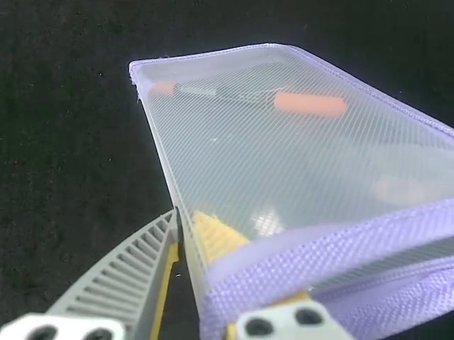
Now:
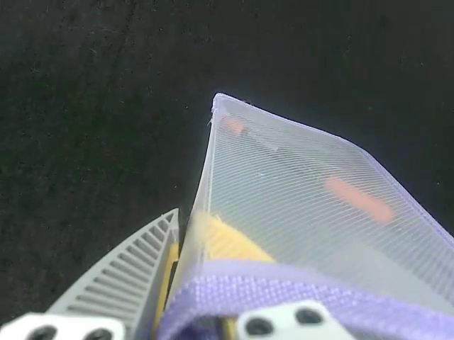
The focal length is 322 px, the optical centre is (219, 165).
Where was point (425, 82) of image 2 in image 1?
out of view
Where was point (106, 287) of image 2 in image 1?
on the gripper
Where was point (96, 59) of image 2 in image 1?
out of view
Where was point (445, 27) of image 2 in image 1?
out of view
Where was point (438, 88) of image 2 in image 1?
out of view
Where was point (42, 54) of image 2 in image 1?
out of view
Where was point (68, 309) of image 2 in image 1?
on the gripper
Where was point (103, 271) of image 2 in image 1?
on the gripper
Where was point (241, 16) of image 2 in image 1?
out of view
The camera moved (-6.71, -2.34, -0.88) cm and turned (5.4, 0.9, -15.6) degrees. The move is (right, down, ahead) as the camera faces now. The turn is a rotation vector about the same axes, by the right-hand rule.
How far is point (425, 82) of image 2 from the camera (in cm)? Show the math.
Match in image 1: out of view, so can't triangulate
Estimated depth ≈ 28.9 cm
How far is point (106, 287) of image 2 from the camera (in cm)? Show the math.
Match in image 1: it moves with the camera, so can't triangulate
Estimated depth ≈ 8.8 cm
